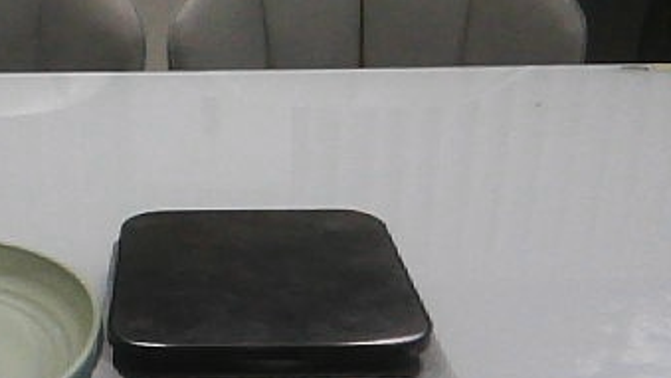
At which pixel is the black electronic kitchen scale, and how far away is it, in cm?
(256, 347), 39.7 cm
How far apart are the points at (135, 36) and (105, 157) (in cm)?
41.9
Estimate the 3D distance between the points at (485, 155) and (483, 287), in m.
0.23
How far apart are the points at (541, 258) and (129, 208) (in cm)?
26.0
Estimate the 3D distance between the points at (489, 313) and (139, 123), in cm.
40.1
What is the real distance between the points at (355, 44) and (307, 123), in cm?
44.9
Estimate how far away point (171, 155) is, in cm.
74.3
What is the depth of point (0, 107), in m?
0.85
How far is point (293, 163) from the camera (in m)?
0.72
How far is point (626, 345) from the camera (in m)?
0.47
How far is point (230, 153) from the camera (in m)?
0.75
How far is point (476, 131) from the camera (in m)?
0.78
